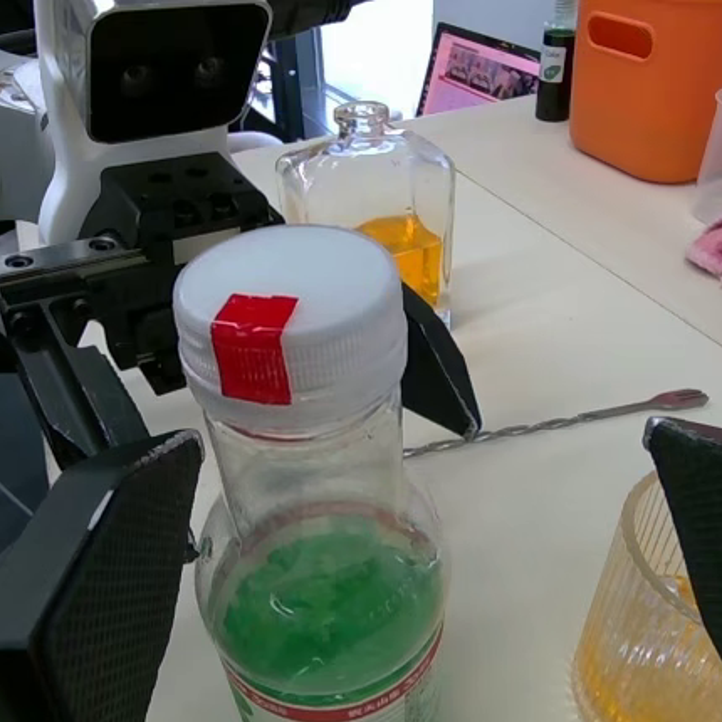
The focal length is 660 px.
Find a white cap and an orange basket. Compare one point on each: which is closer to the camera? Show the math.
White cap: pixel (289, 311), depth ~ 9.6 cm
Orange basket: pixel (655, 59), depth ~ 51.8 cm
Compare the depths: 9.6 < 51.8
Closer to the camera: white cap
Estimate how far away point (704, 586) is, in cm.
8.6
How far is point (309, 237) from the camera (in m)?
0.11
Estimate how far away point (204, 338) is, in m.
0.10
